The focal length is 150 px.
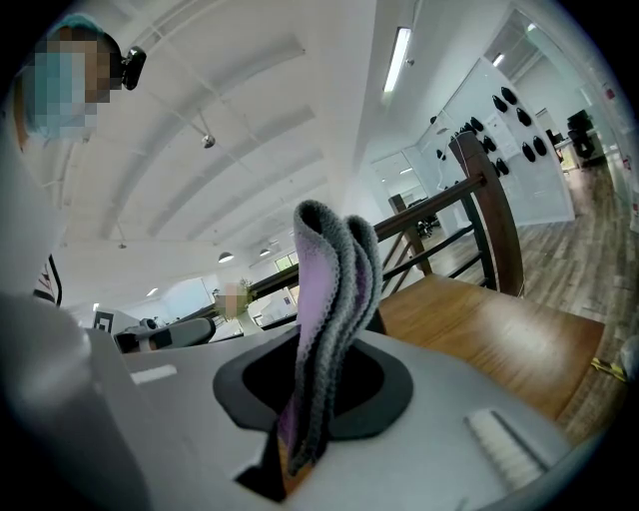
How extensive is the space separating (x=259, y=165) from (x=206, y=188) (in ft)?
5.107

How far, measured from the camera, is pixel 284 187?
5.071 m

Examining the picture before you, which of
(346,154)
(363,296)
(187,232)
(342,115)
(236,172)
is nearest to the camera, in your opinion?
(363,296)

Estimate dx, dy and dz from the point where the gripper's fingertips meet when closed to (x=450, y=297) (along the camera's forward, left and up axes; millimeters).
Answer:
(252, -410, -80)

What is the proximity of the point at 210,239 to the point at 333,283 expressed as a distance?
7.204 m

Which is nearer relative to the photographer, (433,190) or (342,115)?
(342,115)

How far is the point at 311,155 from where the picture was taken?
4061 mm

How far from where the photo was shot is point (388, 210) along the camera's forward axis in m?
2.998

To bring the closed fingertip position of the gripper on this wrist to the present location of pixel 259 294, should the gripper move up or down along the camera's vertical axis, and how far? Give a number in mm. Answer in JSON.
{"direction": "down", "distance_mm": 153}

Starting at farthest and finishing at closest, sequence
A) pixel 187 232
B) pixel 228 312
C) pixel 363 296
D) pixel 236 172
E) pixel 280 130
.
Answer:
pixel 187 232
pixel 236 172
pixel 280 130
pixel 228 312
pixel 363 296

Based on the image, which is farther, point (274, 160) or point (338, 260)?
point (274, 160)

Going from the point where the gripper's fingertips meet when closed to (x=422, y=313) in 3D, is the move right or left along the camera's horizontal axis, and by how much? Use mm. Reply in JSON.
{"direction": "right", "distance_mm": 314}

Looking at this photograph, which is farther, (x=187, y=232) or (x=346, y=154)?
(x=187, y=232)

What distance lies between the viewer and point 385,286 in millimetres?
2049

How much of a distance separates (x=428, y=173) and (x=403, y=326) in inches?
159.88

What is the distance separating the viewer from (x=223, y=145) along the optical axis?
2.476 metres

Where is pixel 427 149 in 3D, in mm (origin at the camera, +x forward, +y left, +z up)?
(2590, -2536, 2386)

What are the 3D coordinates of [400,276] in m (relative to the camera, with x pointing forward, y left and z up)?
(1.999, -1.208, -0.336)

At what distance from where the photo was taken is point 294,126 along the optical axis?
2824 mm

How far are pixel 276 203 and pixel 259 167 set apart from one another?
211.8 centimetres

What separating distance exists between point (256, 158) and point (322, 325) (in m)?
4.299

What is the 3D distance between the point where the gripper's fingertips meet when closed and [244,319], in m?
0.568

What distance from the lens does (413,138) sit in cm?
266.6

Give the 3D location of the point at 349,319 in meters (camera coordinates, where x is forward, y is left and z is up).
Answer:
(0.076, -0.018, -0.035)

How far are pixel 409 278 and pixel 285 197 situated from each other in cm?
518.4

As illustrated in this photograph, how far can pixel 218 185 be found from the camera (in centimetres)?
348.6

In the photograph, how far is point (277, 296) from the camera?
8.560m
